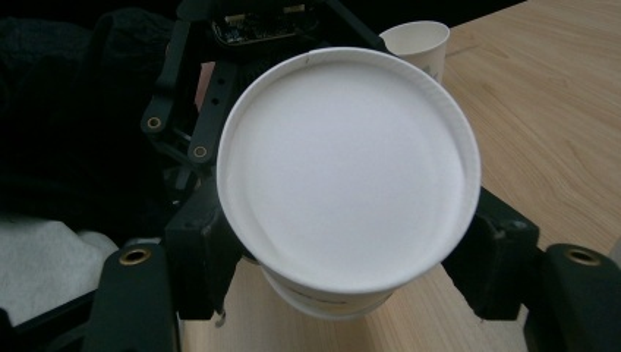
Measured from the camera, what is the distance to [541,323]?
0.213 feet

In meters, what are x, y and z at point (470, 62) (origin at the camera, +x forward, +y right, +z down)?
(0.402, 0.205, -0.144)

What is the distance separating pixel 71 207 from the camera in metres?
0.294

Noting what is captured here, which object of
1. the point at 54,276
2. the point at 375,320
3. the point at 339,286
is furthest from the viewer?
the point at 54,276

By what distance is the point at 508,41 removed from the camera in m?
0.411

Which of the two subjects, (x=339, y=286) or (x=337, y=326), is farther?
(x=337, y=326)

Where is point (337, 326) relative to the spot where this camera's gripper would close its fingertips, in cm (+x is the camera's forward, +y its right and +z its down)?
(10.6, 1.0, 9.7)

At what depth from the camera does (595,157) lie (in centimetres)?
25.6

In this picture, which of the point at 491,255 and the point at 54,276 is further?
the point at 54,276

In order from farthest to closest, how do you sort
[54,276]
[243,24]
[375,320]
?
[54,276]
[375,320]
[243,24]

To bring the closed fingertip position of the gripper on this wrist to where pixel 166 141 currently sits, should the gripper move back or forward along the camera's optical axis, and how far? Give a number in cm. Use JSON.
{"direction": "forward", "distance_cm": 2.4}

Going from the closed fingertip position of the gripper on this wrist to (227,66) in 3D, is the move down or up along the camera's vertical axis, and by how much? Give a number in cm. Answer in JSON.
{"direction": "up", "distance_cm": 5.9}

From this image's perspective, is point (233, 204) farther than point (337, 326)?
No

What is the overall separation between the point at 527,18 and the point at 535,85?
0.569ft

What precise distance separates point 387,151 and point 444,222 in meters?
0.021

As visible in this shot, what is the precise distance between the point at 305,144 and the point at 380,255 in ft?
0.103

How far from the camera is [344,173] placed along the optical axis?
0.249 ft

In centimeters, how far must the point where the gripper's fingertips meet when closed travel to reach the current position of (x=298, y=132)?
3.9

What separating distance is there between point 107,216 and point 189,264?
310 mm

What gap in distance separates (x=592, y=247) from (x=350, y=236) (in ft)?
0.744

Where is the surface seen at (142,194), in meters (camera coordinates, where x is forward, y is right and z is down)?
(0.365, -0.192, 0.022)

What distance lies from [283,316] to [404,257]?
0.190 metres

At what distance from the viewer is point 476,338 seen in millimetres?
191

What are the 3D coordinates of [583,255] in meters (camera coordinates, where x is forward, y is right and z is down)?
(0.065, 0.056, 0.017)

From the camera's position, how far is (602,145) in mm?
262

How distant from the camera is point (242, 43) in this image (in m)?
0.151

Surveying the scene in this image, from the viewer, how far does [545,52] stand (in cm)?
37.4
